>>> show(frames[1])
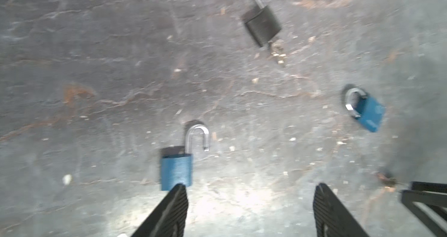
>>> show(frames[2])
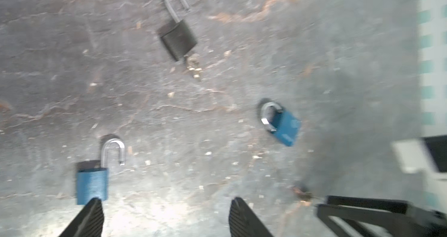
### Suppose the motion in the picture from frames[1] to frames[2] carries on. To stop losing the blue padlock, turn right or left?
left

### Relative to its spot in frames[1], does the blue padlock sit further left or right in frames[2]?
left

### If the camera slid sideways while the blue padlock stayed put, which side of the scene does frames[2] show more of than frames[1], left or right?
right

